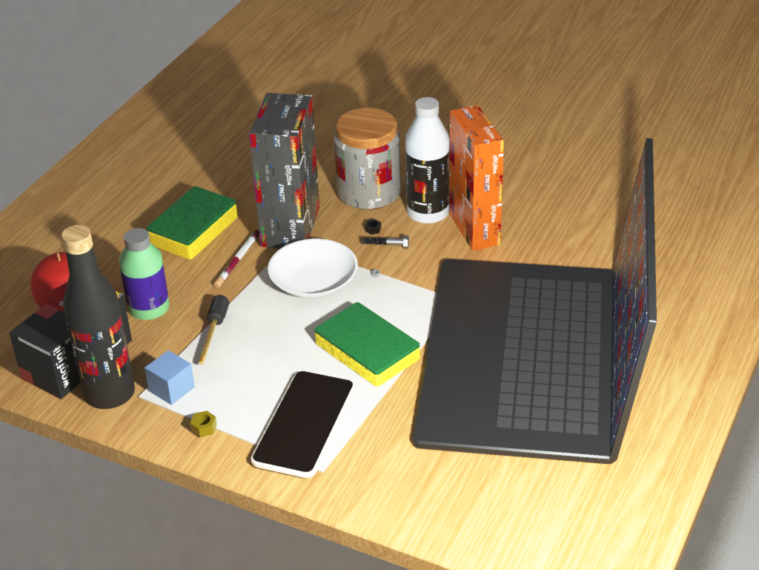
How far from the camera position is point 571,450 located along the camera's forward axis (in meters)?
1.506

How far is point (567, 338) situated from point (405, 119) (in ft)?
1.767

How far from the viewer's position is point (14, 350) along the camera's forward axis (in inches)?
63.20

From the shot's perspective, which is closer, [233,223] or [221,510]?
[233,223]

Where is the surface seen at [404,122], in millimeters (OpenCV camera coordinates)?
(37, -240, 2040)

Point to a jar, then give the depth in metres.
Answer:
[368,158], 1.815 metres

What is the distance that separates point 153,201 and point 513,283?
52.3cm

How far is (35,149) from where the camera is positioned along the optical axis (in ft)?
11.683

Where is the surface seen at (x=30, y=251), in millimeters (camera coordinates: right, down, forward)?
(-460, -43, 1824)

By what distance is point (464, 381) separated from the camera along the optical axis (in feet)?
5.226

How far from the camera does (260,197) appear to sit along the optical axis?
1.761 metres

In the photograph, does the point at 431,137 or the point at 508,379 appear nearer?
the point at 508,379

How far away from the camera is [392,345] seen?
1621 millimetres

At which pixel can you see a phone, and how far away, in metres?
[303, 424], 1.549 metres

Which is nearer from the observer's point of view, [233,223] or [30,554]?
[233,223]

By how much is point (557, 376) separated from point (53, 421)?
578 millimetres

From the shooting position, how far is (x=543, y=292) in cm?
171.1

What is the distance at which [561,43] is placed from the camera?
7.231 feet

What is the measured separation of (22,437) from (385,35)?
1138 mm
